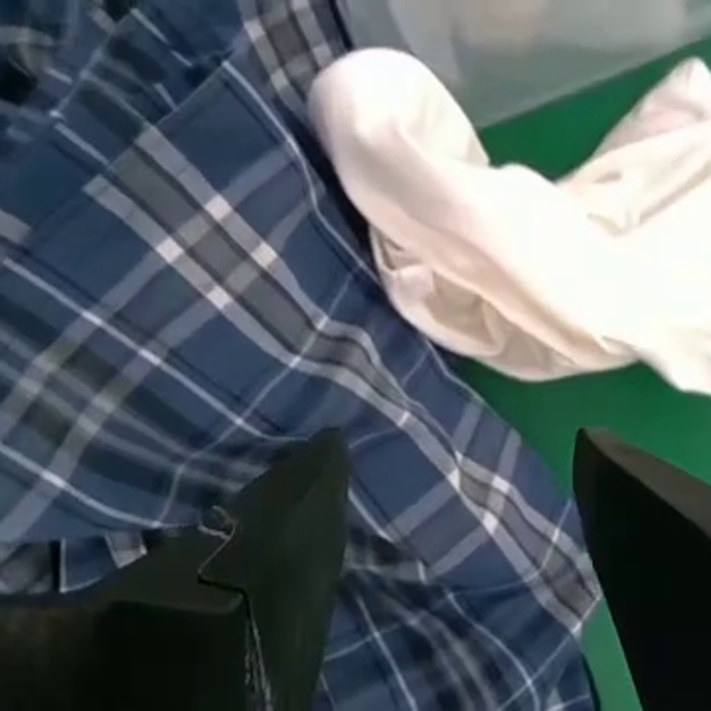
wrist frame vert delta from the gripper's centerline to the plaid shirt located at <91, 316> (centimetres; count up as positive)	0.6
the small white garment located at <702, 259> alignment move from the gripper axis (centimetres; use signs: + is right and up)	[9.6, 0.5]
TCP advance needed to reach the plaid shirt (centimetres)	6.4
